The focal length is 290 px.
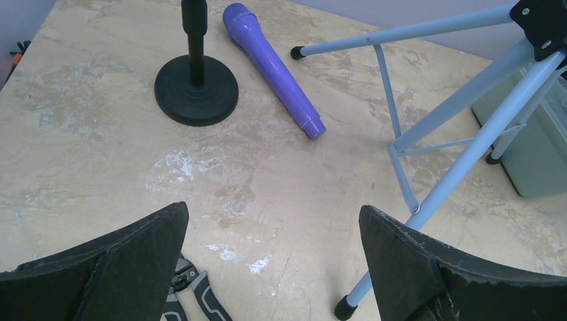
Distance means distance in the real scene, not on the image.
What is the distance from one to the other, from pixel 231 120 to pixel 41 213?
0.23 m

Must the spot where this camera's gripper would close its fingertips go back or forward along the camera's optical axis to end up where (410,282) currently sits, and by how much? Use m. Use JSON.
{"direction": "back", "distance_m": 0.060}

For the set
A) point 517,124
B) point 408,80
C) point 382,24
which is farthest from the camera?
point 382,24

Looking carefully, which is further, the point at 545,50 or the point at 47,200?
the point at 47,200

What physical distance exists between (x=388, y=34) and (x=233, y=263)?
12.11 inches

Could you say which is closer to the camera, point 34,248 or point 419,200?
point 34,248

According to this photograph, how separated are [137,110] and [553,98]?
56.0cm

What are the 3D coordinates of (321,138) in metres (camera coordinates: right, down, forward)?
(0.049, -0.034, 0.418)

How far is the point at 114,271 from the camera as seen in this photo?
0.274 ft

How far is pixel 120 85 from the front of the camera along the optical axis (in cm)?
37.2

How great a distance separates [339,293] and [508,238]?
292 millimetres

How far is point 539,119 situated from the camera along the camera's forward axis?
40.9 cm

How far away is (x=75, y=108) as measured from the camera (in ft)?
1.14

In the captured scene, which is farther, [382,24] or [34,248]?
[382,24]

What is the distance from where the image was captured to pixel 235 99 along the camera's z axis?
39.6 cm

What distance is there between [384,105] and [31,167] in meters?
0.48

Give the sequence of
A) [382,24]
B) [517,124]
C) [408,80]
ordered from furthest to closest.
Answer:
[382,24] > [408,80] > [517,124]

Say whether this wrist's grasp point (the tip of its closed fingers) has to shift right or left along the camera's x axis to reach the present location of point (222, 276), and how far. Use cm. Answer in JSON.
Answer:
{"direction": "left", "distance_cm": 6.4}

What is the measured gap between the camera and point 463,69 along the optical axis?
1.854 ft

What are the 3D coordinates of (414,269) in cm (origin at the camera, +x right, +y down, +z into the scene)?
(3.8, 3.2, 8.6)

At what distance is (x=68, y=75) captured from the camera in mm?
361

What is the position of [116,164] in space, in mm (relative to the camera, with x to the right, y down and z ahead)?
(-199, 3, 334)

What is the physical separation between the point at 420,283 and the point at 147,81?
0.40 metres

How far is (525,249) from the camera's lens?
43.1 cm

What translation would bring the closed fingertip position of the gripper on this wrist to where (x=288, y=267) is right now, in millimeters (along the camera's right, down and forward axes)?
(9, 100, 189)

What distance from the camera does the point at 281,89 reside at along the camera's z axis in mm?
404

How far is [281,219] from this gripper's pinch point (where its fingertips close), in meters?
0.21
